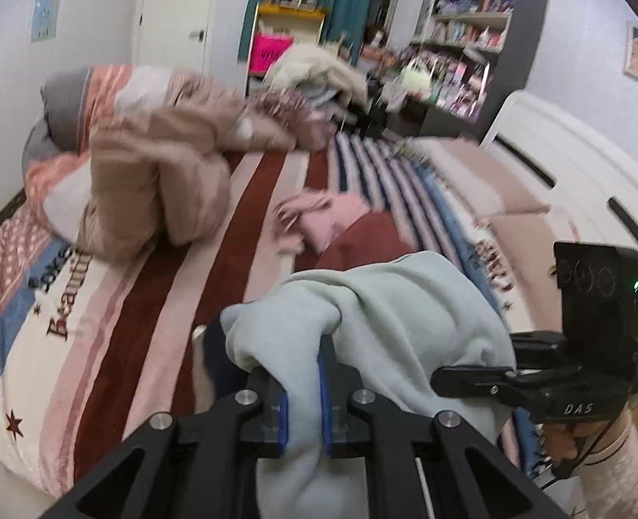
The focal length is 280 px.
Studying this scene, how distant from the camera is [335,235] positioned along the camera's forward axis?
55.9 cm

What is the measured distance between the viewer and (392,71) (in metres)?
2.121

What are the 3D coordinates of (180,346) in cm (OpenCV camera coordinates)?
(-20.3, 12.8, 36.1)

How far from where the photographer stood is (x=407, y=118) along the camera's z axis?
1550mm

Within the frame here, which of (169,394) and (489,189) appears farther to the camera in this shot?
(489,189)

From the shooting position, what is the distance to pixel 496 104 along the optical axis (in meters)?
1.227

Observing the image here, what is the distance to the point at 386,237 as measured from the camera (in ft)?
1.832

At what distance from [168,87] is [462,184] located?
3.744ft

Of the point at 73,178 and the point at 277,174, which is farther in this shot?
the point at 277,174

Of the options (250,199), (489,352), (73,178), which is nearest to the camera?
(489,352)

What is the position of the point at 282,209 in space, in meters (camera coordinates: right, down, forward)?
(-0.077, -0.105, 0.576)

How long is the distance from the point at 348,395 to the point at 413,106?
1.833 m

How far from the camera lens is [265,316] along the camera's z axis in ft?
0.337

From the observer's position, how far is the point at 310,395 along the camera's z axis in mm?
84

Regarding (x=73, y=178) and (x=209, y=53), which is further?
(x=209, y=53)

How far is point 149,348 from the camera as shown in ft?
1.118

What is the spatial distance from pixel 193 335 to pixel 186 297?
8.0cm

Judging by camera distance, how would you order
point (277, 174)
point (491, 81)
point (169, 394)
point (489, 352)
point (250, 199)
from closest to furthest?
point (489, 352), point (169, 394), point (250, 199), point (277, 174), point (491, 81)

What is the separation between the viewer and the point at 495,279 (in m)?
0.696

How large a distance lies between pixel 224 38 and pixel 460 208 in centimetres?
274.2

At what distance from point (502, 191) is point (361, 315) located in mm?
1161

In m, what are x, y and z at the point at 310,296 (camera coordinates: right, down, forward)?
(-0.003, 0.016, 0.120)

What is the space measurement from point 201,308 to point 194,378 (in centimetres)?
12.5
